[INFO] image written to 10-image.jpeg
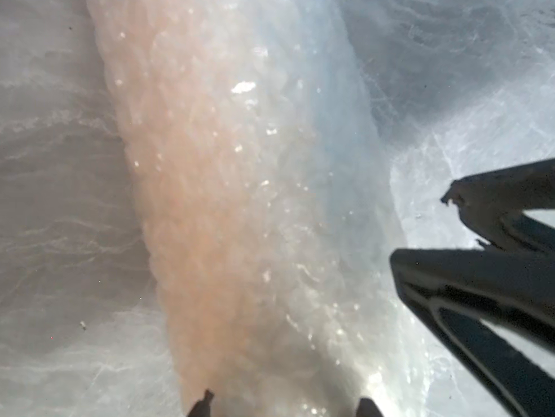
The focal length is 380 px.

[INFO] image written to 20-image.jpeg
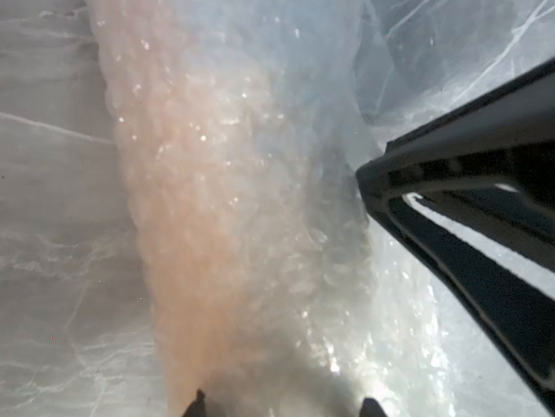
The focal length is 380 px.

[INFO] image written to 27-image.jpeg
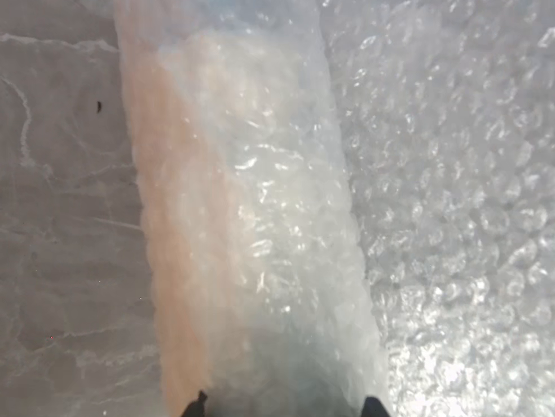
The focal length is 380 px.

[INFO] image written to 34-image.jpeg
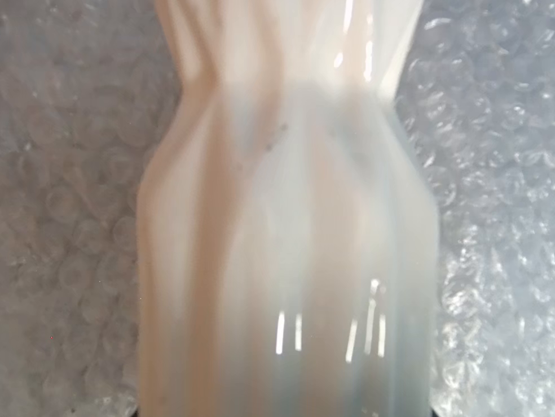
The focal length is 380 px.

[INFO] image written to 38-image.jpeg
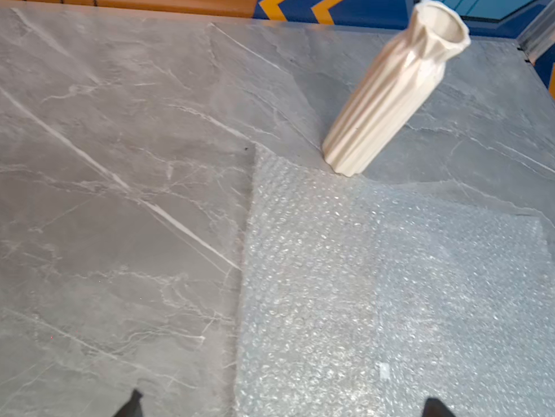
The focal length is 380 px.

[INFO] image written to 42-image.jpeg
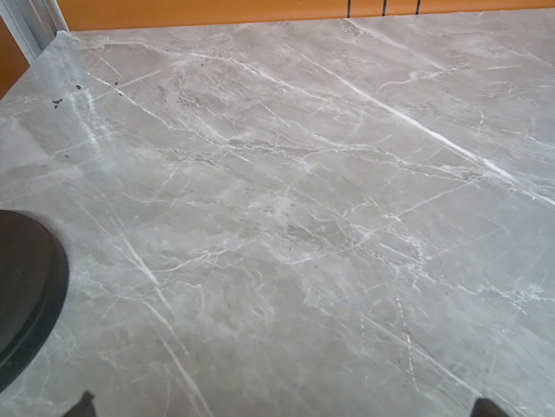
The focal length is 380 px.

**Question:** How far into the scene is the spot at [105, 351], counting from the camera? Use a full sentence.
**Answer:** The depth at the spot at [105, 351] is 7.1 in.

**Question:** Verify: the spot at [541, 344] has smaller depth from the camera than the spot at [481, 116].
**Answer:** Yep

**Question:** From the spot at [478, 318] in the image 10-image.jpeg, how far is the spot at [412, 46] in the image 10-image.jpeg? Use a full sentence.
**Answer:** The straight-line distance between the spot at [478, 318] in the image 10-image.jpeg and the spot at [412, 46] in the image 10-image.jpeg is 4.3 in.

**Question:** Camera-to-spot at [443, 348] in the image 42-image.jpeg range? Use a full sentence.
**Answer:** The photo places the spot at [443, 348] in the image 42-image.jpeg at a depth of 6.6 in.

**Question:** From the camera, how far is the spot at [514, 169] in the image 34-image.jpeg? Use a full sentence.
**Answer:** The z-distance from the camera to the spot at [514, 169] in the image 34-image.jpeg is 4.3 in.

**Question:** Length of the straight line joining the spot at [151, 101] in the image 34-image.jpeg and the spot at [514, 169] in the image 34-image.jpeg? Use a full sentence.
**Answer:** Taking depth into account, the spot at [151, 101] in the image 34-image.jpeg and the spot at [514, 169] in the image 34-image.jpeg are 4.2 in apart.

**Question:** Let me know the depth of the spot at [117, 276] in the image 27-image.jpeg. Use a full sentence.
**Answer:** The depth at the spot at [117, 276] in the image 27-image.jpeg is 6.6 in.

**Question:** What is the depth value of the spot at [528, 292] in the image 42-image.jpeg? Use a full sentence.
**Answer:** The z-distance from the camera to the spot at [528, 292] in the image 42-image.jpeg is 7.1 in.

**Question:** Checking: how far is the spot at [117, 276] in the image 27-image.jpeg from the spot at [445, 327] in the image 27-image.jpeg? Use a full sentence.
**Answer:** The straight-line distance between the spot at [117, 276] in the image 27-image.jpeg and the spot at [445, 327] in the image 27-image.jpeg is 5.4 in.

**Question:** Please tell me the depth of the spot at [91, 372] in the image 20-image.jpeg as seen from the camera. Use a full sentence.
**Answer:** From the lens, the spot at [91, 372] in the image 20-image.jpeg is about 5.5 in away.

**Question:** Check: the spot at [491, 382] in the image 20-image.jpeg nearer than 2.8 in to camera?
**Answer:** Nope

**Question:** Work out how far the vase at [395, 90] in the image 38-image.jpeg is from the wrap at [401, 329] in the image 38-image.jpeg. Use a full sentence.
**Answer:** In the real scene, the vase at [395, 90] in the image 38-image.jpeg and the wrap at [401, 329] in the image 38-image.jpeg are separated by 8.6 in, point to point.

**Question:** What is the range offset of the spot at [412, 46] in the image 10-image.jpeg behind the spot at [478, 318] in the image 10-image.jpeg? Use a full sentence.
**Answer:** The extra depth of the spot at [412, 46] in the image 10-image.jpeg over the spot at [478, 318] in the image 10-image.jpeg is 2.7 in.

